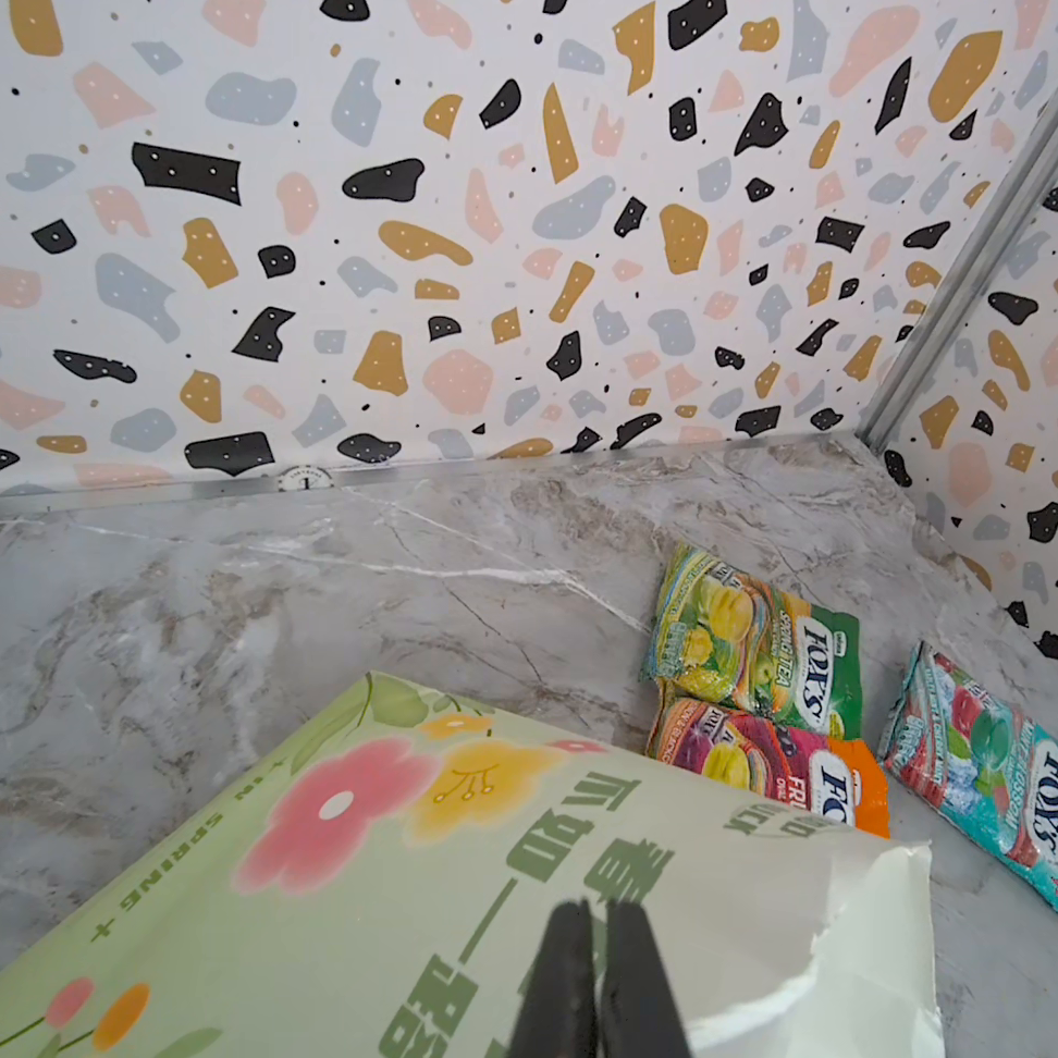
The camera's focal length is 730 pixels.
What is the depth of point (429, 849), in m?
0.203
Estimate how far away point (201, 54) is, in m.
0.369
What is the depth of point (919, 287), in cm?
72.1
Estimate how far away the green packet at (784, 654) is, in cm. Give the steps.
True size: about 16.5 cm
Opposite edges: (657, 607), (860, 683)
Size in pixels = sqrt((860 - 657)^2 + (683 - 607)^2) = 217 px
Distance = focal length * true size / size in pixels = 730 * 16.5 / 217 = 55.5 cm
